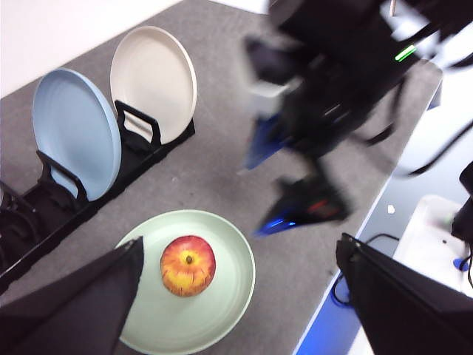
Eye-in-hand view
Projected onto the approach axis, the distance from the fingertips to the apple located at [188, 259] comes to 24.9 cm.
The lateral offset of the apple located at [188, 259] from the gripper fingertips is 6.8 cm left.
